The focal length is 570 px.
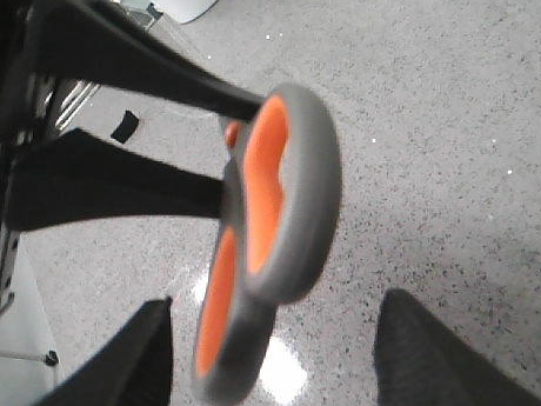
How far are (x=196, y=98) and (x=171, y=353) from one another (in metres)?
0.089

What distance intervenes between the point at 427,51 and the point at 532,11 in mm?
88

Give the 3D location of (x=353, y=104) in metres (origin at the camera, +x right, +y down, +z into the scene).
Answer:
(0.077, -0.092, 0.529)

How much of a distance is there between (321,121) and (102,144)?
0.116 meters

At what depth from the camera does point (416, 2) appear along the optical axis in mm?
557

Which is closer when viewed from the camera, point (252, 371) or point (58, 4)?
point (252, 371)

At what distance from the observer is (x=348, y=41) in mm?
597

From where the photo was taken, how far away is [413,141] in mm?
453

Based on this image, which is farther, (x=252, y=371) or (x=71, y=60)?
(x=71, y=60)

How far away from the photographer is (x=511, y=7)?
46.8 centimetres

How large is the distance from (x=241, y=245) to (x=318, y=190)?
34 mm

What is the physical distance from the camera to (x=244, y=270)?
0.121 m

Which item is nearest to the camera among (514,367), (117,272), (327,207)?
(327,207)

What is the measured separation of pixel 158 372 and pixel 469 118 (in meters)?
0.380

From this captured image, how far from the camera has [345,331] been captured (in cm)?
39.1

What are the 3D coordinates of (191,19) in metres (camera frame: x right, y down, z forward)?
(-0.128, -0.297, 0.923)

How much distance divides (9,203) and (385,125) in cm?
35.6

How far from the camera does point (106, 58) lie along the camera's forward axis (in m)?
0.168

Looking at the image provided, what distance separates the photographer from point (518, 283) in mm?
333

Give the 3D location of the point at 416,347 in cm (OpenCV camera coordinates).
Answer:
(2.3, 2.2, 9.1)

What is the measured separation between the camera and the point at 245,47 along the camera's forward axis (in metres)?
0.750

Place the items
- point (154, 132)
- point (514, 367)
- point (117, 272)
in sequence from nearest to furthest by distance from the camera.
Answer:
point (514, 367) < point (117, 272) < point (154, 132)

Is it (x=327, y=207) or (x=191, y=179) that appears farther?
(x=191, y=179)
